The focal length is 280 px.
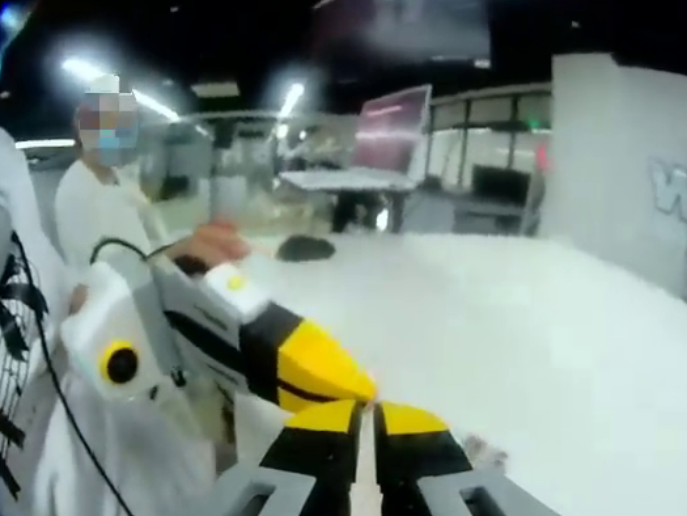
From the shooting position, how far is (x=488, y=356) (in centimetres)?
24.9

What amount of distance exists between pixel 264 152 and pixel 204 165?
35.86 inches

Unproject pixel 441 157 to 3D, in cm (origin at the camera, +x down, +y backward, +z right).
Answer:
(-176.5, -439.5, 168.0)

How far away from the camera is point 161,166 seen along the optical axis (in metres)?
3.17

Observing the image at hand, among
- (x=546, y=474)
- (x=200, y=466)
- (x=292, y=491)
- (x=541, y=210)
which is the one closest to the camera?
(x=292, y=491)

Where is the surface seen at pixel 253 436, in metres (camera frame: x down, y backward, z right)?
(0.121, -0.154, -0.064)

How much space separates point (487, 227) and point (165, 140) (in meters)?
4.20

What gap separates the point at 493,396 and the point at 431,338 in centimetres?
10.1

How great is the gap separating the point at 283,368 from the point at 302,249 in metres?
0.44

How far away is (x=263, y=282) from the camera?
1.292 ft

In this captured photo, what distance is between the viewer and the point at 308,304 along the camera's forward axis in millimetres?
341

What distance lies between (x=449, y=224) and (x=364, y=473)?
2.28 meters

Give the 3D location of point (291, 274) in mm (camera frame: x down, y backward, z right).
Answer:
(25, -428, -82)

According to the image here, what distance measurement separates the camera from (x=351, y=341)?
273 millimetres

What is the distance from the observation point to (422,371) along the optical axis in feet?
0.76

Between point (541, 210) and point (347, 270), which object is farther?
point (541, 210)

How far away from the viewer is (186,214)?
3224 millimetres

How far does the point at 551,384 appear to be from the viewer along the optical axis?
198 millimetres

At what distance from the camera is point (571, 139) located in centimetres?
185.5

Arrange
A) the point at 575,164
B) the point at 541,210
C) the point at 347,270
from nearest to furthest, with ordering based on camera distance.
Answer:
the point at 347,270, the point at 575,164, the point at 541,210

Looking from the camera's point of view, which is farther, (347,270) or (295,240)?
(295,240)

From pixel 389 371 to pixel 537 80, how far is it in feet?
13.17

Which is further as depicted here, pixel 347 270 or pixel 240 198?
pixel 240 198
